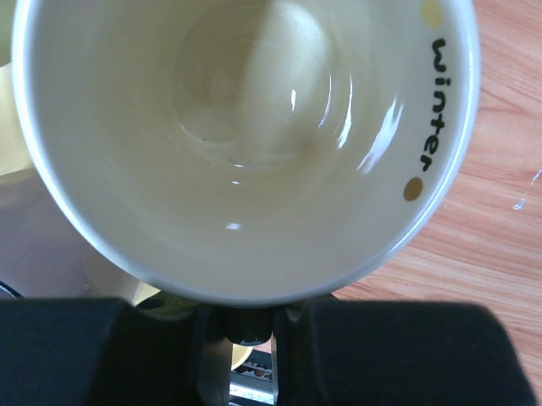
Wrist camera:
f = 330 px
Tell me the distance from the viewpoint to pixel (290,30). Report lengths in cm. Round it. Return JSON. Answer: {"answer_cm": 13}
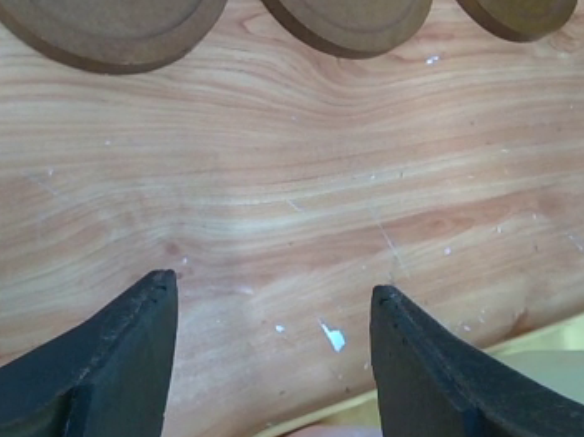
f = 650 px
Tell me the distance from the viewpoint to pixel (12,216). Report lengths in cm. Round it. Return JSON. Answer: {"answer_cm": 24}
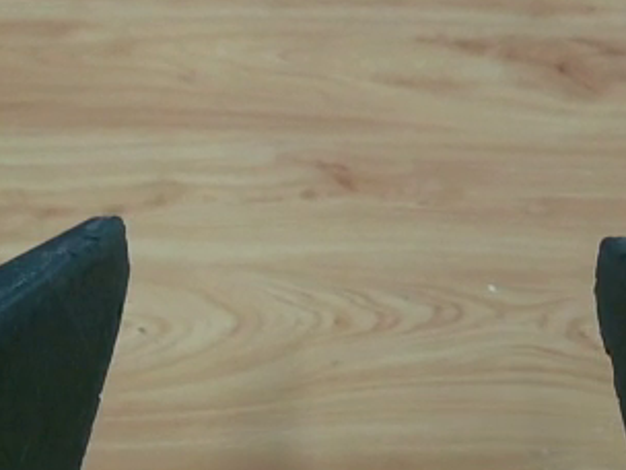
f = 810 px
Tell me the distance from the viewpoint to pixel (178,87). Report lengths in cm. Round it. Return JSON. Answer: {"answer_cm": 46}
